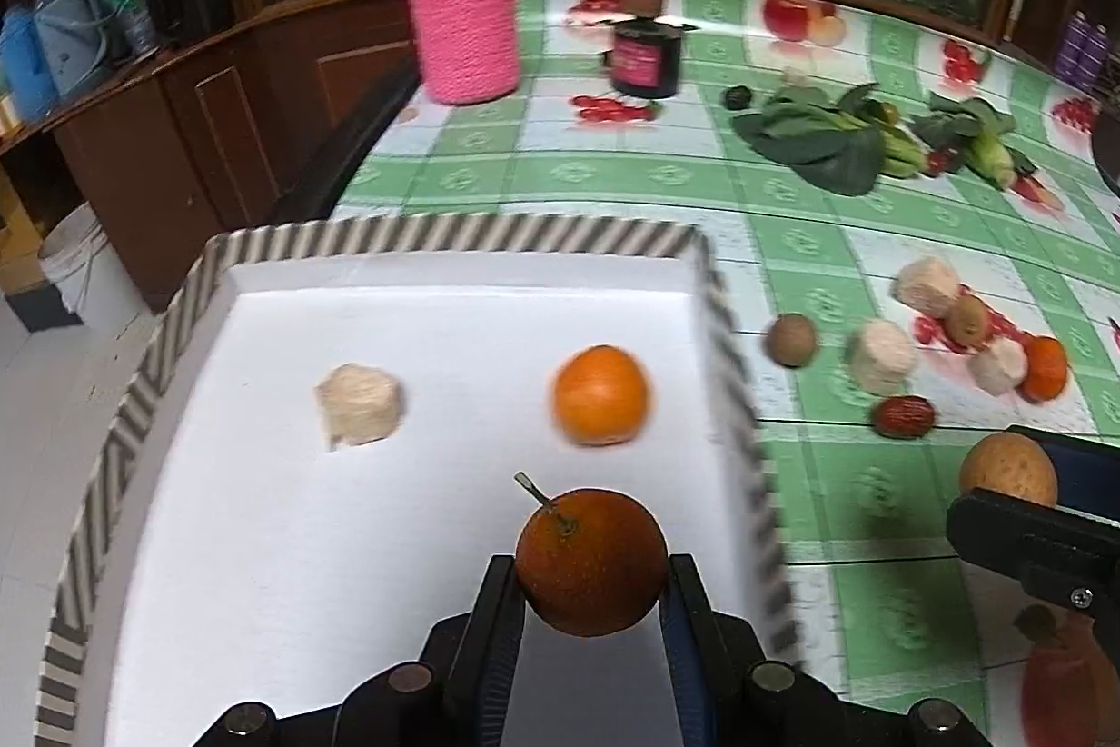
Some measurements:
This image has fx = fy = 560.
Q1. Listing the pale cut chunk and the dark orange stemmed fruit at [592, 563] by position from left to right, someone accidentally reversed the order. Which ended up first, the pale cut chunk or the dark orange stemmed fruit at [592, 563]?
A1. the dark orange stemmed fruit

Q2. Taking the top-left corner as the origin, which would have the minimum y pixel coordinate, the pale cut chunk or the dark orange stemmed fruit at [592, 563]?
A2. the pale cut chunk

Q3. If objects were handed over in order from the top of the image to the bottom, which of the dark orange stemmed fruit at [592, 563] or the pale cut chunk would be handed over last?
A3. the dark orange stemmed fruit

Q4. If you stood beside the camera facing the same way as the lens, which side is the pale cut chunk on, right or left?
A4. left

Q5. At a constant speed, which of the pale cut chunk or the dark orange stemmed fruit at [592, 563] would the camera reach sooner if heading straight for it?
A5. the dark orange stemmed fruit

